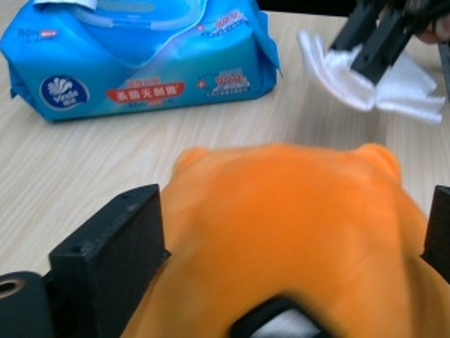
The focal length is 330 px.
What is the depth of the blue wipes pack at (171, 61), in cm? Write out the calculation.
Physical size: about 20.1 cm
Edges: (6, 61), (278, 61)
Size in pixels = 278 - 6 = 272 px
Depth = focal length * physical size / size in pixels = 330 * 20.1 / 272 = 24.4 cm
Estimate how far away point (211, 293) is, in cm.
9.1
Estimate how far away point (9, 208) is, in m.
0.224
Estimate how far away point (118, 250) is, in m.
0.070
